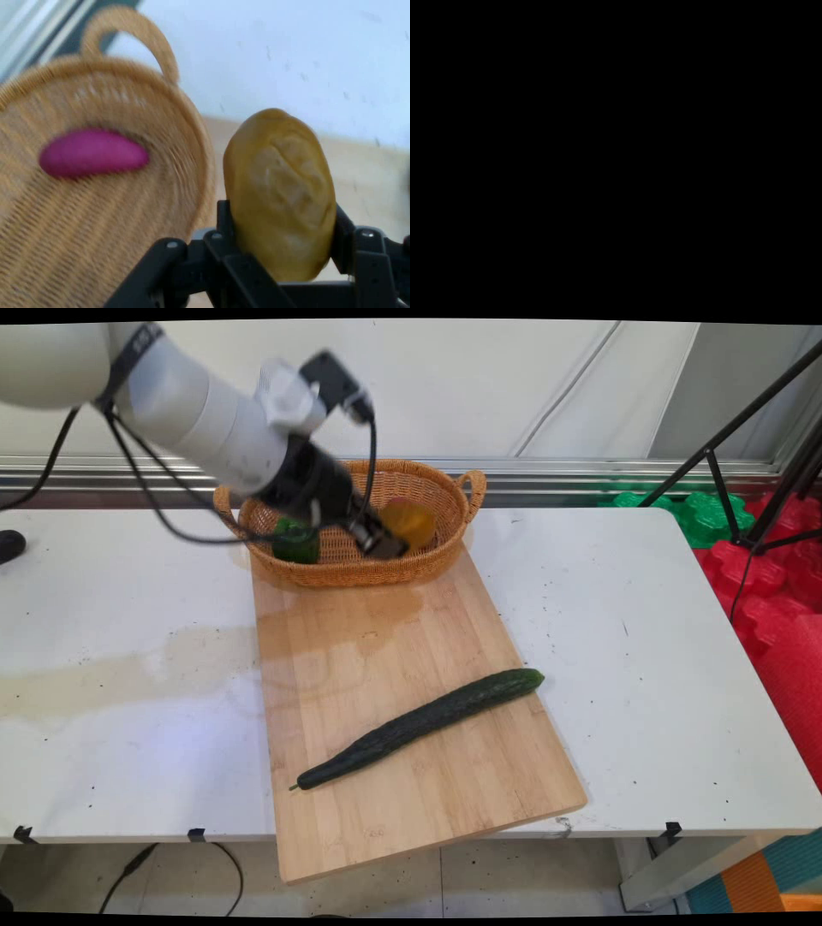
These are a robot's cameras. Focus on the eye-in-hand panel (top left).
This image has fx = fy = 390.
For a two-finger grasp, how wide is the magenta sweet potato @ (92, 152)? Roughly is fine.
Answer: 49 millimetres
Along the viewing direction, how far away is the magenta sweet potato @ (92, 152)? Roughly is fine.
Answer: 400 millimetres
